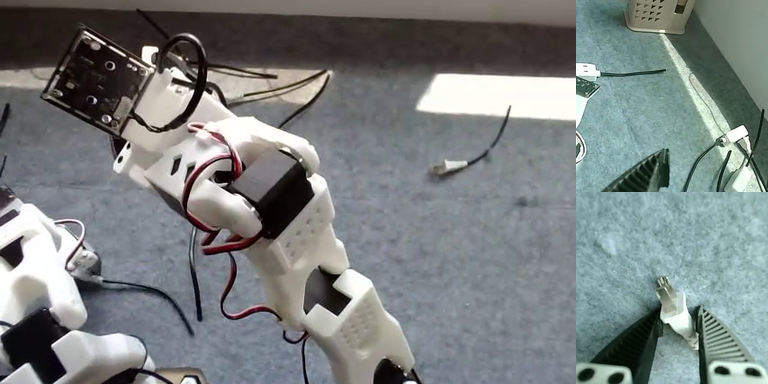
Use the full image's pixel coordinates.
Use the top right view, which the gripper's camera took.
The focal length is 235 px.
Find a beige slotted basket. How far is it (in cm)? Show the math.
Location: (660, 8)
Edge pixels: (626, 9), (692, 9)
Span in pixels = 692 - 626 = 66 px
Physical span ≈ 14.4 cm
Distance = focal length × physical span / span in pixels = 235 × 14.4 / 66 = 51.3 cm
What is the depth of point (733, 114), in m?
0.49
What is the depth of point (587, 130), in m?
0.37
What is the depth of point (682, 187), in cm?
37.2
